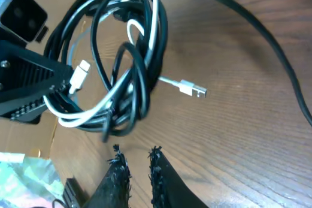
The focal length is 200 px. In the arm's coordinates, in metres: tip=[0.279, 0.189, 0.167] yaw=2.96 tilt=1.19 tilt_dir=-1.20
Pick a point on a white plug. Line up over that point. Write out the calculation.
White plug: pixel (80, 73)
Where the gripper would land: (276, 186)
Error right in the picture: about -0.048 m
Error up in the picture: about 0.077 m
Picture right, in the arm's axes = (cos(yaw), sin(yaw)) = (cos(2.96), sin(2.96)) = (-0.984, 0.181)
Picture up, in the arm's axes = (-sin(yaw), cos(yaw)) = (-0.181, -0.984)
Move = error right * picture right + error up * picture up = -0.048 * (-0.984, 0.181) + 0.077 * (-0.181, -0.984) = (0.033, -0.084) m
New position = tip + move = (0.279, 0.189) + (0.033, -0.084) = (0.312, 0.105) m
Length of the move = sqrt(0.033^2 + (-0.084)^2) = 0.090 m
Lined up before the move (within 0.02 m)? 0.090 >= 0.02, so no
